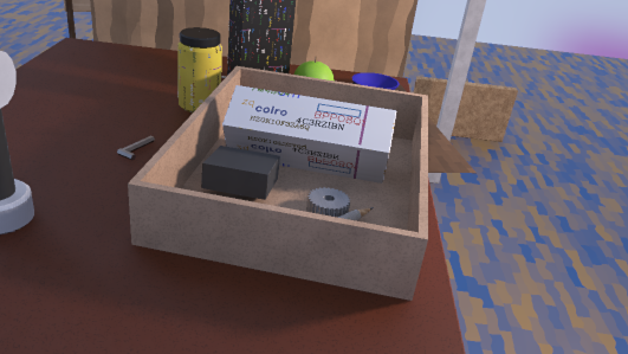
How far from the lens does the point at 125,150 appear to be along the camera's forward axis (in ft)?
2.577

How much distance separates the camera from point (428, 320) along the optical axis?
22.32 inches

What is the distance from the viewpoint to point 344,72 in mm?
1198

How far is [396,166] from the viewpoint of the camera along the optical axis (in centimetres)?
84.5

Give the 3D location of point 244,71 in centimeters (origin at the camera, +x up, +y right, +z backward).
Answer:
(16.4, -11.0, -92.4)

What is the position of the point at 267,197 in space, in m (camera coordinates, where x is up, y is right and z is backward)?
(-0.025, -0.058, -0.730)

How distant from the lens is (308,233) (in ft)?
1.880

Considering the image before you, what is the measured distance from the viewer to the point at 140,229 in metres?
0.605

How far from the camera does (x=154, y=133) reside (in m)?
0.862

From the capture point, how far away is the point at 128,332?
0.505 metres

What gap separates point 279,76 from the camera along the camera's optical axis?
3.014ft
